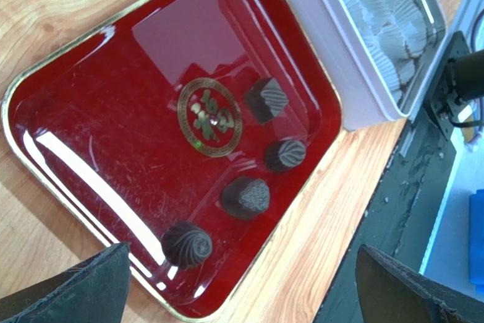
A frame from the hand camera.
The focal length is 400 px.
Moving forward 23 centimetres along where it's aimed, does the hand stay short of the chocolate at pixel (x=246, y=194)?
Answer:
no
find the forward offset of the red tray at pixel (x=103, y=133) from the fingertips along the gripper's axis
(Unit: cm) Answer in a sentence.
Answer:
Along where the gripper points, the separation between its tips and the red tray at pixel (x=103, y=133) is 9.5 centimetres.
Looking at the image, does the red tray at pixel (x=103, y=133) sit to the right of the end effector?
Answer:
no
